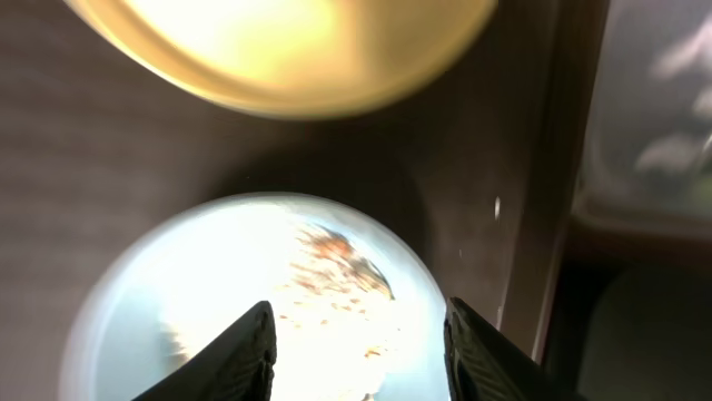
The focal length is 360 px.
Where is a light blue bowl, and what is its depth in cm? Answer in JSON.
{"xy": [223, 291], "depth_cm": 14.9}
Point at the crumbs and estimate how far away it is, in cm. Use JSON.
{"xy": [333, 277], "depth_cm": 15.4}
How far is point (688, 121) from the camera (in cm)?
17.3
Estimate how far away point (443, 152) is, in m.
0.171
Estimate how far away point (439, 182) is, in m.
0.172
